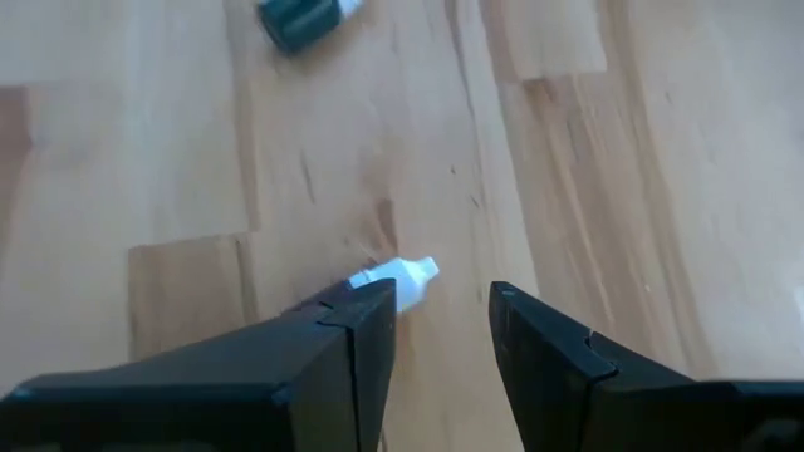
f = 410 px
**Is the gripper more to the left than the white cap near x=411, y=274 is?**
no

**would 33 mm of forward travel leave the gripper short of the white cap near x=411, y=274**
no

